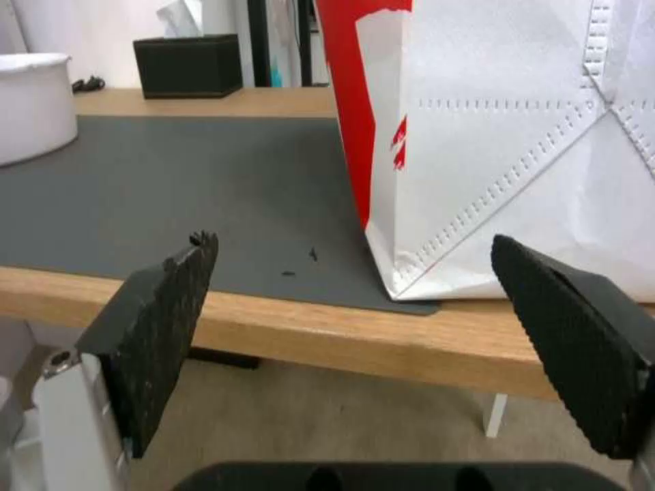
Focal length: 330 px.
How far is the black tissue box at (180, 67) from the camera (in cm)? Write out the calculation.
True size ≈ 22.8 cm
Edges: (138, 70), (240, 65)
Size in pixels = √((240 - 138)² + (70 - 65)²) = 102 px
Depth = focal length · true size / size in pixels = 330 · 22.8 / 102 = 73.8 cm
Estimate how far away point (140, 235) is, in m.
0.31
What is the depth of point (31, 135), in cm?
45.8
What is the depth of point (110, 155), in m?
0.49
